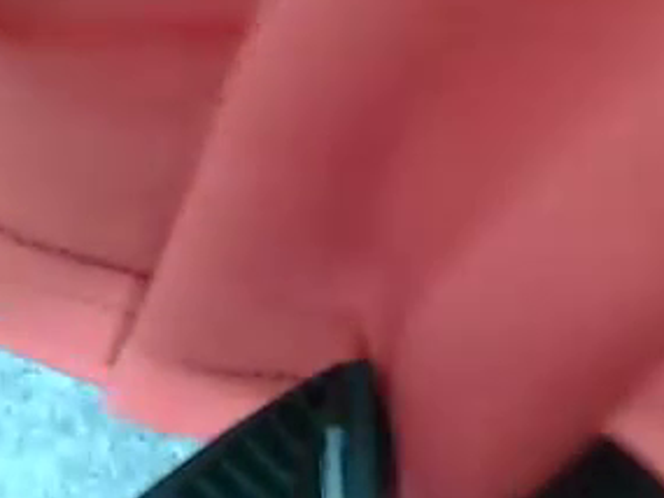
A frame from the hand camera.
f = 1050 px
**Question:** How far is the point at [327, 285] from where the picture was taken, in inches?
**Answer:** Depth: 5.4 in.

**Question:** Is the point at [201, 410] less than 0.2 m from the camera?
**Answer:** Yep

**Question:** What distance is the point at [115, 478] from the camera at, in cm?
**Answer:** Its depth is about 16.7 cm.

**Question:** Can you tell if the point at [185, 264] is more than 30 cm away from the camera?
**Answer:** Nope

